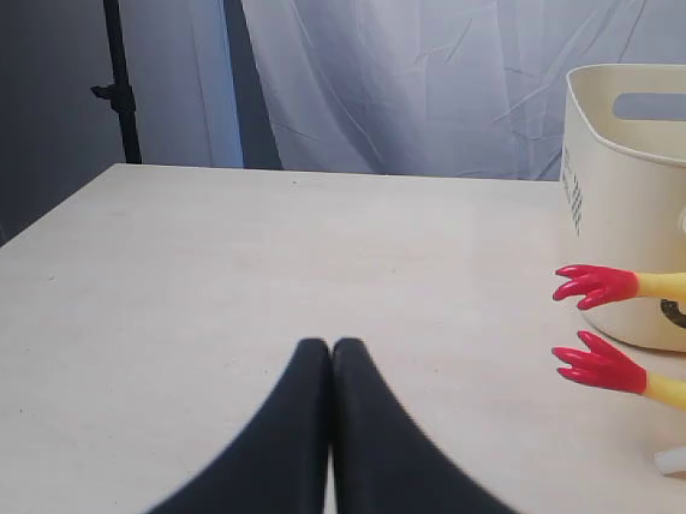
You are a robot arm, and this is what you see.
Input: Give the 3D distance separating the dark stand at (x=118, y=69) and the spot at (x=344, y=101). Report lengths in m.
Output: about 0.328 m
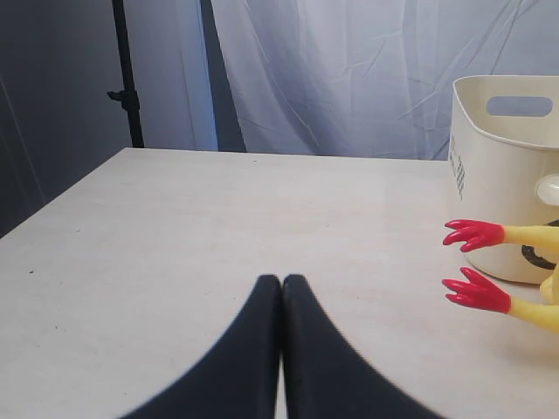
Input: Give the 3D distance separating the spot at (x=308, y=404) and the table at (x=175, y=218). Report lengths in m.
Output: about 0.499 m
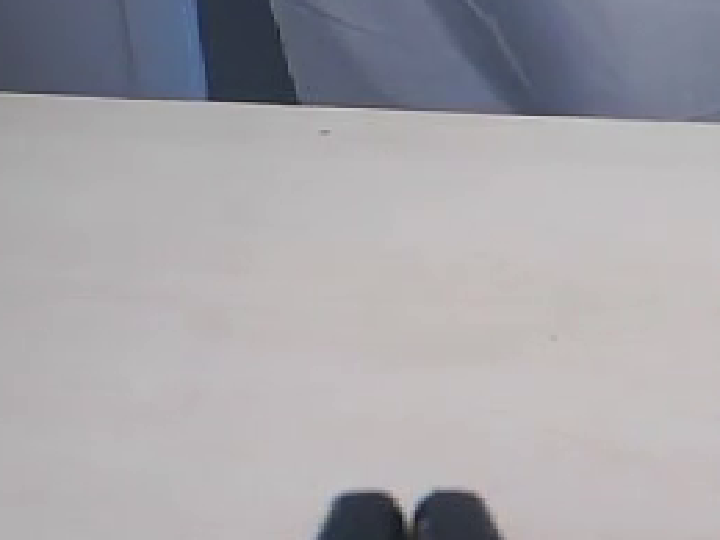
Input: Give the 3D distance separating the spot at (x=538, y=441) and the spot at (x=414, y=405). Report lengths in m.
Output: about 0.047 m
